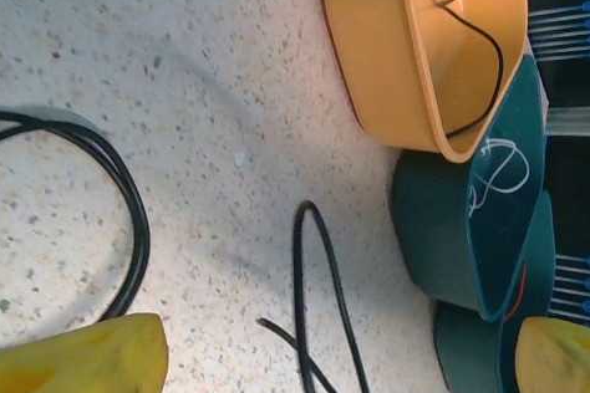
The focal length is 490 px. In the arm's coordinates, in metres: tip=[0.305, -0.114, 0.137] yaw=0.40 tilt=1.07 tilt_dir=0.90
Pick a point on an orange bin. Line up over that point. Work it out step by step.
Orange bin: at (426, 77)
Going straight down, the gripper lands at: (23, 257)
Gap right in the image ~ 0.173 m
Gap up in the image ~ 0.075 m
Image right, in the arm's axes = (cos(yaw), sin(yaw)) = (cos(0.40), sin(0.40)) = (0.921, 0.389)
Image up, in the arm's axes = (-sin(yaw), cos(yaw)) = (-0.389, 0.921)
Move = gap right * image right + gap up * image up = 0.173 * (0.921, 0.389) + 0.075 * (-0.389, 0.921) = (0.130, 0.136) m
Goal = tip + move = (0.305, -0.114) + (0.130, 0.136) = (0.435, 0.022) m
Distance to move = sqrt(0.130**2 + 0.136**2) = 0.188 m
Lined up before moving (within 0.02 m)? 0.188 >= 0.02, so no
